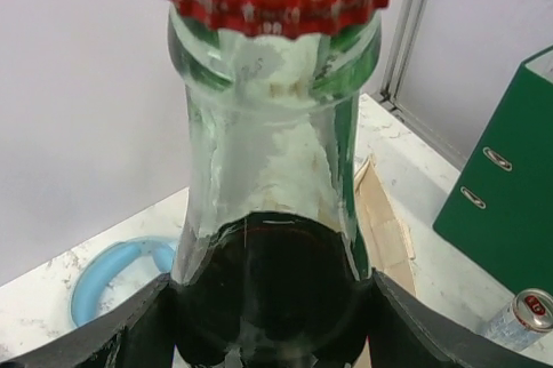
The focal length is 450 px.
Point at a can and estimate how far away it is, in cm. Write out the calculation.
Position in the image: (531, 314)
Endpoints: (507, 305), (539, 339)
Size in pixels = √((539 - 507)² + (339 - 305)²) = 47 px
Actual size ≈ 5.0 cm
Distance = focal length · actual size / size in pixels = 450 · 5.0 / 47 = 47.9 cm
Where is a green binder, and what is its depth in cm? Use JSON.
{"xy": [539, 209], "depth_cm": 53.6}
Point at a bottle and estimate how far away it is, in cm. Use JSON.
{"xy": [275, 34], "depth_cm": 6.4}
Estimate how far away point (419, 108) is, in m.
0.89
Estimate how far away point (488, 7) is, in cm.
67.0
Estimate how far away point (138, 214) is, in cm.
73.3
